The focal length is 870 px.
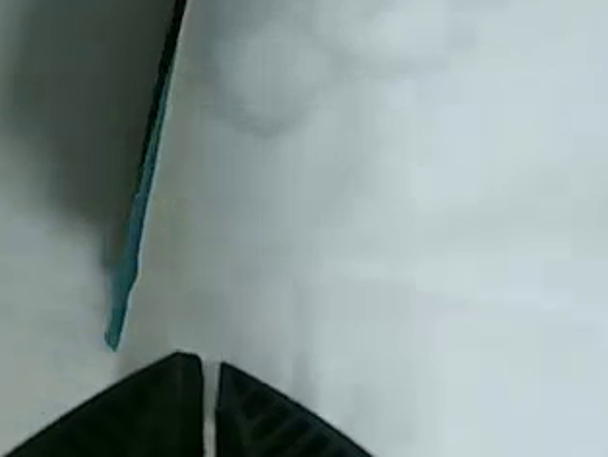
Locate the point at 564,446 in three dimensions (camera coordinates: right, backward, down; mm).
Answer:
(70, -238, 59)

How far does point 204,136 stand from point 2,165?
0.053 meters

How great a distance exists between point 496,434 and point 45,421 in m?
0.118

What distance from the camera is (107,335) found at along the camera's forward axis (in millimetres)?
223

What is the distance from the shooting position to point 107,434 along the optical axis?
0.113 meters

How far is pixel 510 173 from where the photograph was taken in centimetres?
21.9

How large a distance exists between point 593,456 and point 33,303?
155mm

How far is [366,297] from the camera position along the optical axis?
0.696ft

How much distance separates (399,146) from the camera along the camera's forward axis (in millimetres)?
208

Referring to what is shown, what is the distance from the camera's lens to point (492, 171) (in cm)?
21.7

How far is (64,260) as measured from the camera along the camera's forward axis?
21.9 cm

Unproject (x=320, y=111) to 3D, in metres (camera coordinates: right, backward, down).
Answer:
(0.004, -0.202, -0.027)

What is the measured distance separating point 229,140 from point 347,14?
3.9 cm

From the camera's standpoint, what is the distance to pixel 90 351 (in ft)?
0.731

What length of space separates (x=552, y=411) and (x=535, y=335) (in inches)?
0.88

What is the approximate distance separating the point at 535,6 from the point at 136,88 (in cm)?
10.1

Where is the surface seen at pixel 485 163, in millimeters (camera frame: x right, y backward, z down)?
(44, -216, -16)

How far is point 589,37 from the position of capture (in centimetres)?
22.8
